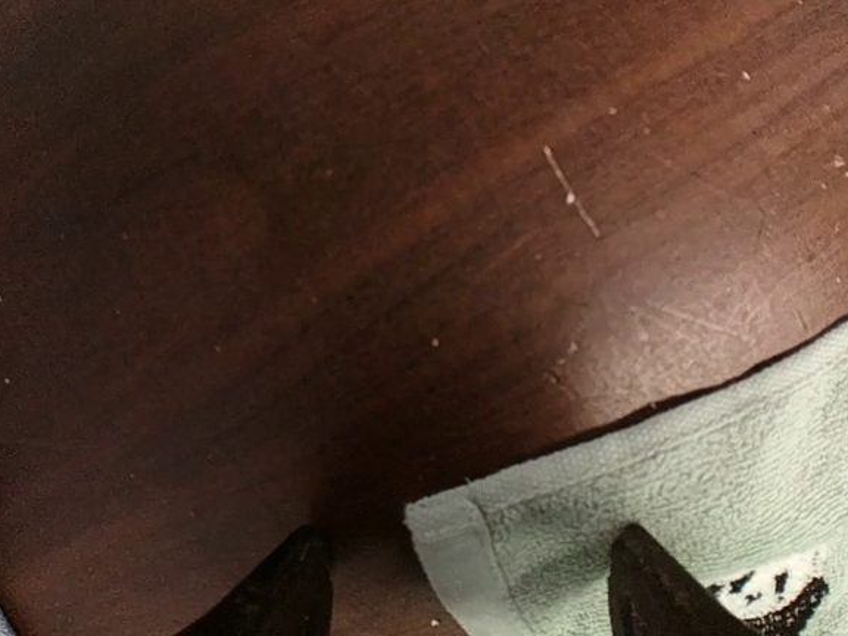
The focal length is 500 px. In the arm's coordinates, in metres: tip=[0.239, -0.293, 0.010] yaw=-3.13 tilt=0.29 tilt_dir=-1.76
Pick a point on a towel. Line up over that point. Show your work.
Towel: pixel (778, 482)
Spot straight below the gripper: (469, 552)
Gap right in the image: about 0.072 m
Gap up in the image: about 0.010 m
Image right, in the arm's axes = (cos(yaw), sin(yaw)) = (cos(-3.13), sin(-3.13)) = (-1.000, -0.012)
Image up, in the arm's axes = (-sin(yaw), cos(yaw)) = (0.012, -1.000)
Move = gap right * image right + gap up * image up = 0.072 * (-1.000, -0.012) + 0.010 * (0.012, -1.000) = (-0.072, -0.011) m
Target = tip + move = (0.239, -0.293) + (-0.072, -0.011) = (0.167, -0.304) m
Distance to move = sqrt((-0.072)^2 + (-0.011)^2) = 0.073 m
Lined up already (within 0.02 m)? 0.073 >= 0.02, so no
